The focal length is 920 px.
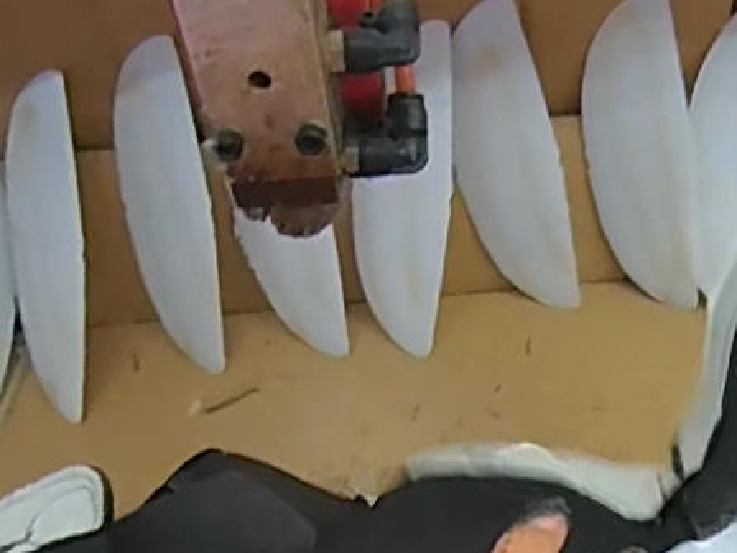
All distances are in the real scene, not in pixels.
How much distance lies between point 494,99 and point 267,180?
33.7 centimetres

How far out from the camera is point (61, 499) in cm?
44.1

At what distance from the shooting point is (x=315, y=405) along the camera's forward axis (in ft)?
2.09

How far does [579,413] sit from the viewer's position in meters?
0.58

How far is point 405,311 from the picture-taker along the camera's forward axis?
2.090 feet

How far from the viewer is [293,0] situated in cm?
24.1

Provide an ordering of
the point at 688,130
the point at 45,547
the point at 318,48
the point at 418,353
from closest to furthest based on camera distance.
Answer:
the point at 318,48 → the point at 45,547 → the point at 688,130 → the point at 418,353

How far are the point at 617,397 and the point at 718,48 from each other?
0.24 metres

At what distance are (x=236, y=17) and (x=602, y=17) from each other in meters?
0.38

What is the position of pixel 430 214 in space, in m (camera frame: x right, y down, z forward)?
(0.043, -0.042, 0.617)

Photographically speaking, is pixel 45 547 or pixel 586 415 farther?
pixel 586 415

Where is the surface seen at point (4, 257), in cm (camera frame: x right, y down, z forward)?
(-23.7, -1.4, 66.9)

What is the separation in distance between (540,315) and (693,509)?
0.34 m

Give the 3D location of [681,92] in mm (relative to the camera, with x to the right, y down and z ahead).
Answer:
(204, -119, 570)

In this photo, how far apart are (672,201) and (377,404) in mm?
240

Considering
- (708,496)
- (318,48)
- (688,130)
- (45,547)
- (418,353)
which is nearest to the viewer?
(318,48)

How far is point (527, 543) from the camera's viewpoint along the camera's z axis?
25.2 centimetres

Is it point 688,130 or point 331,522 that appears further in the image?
point 688,130

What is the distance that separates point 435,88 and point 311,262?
147 millimetres

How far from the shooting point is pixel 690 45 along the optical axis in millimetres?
561

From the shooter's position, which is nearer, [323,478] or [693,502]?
[693,502]

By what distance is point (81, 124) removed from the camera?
24.74 inches

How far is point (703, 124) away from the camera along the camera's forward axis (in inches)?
22.81
